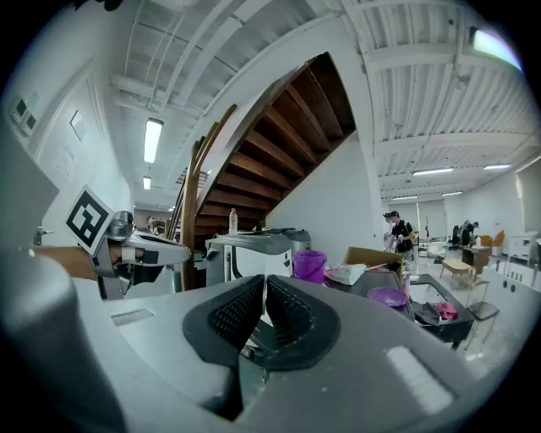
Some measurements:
- Point to a bucket, then give the depth in mm. (Use "absent" if it's out of view.)
- (308, 265), 527mm
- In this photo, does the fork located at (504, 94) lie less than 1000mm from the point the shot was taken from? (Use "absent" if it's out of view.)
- absent
